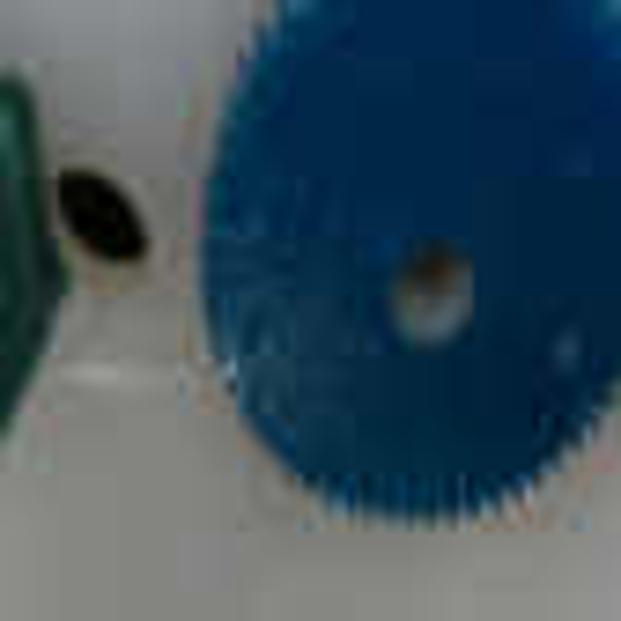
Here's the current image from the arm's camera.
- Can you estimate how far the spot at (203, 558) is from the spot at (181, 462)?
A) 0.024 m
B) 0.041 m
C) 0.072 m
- C)
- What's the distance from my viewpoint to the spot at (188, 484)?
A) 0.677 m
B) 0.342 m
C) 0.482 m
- B)
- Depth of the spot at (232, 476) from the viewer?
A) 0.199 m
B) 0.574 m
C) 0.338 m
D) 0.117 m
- C)
